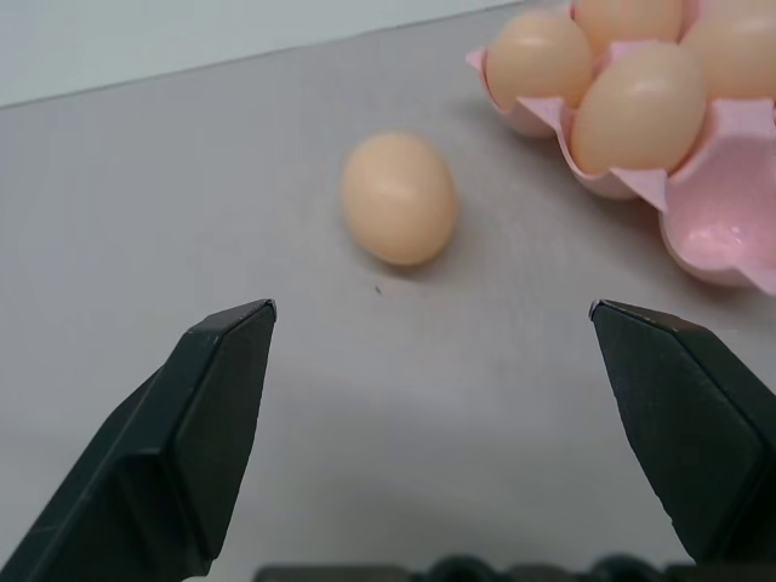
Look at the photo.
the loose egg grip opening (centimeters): 3.9
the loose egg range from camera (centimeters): 15.0
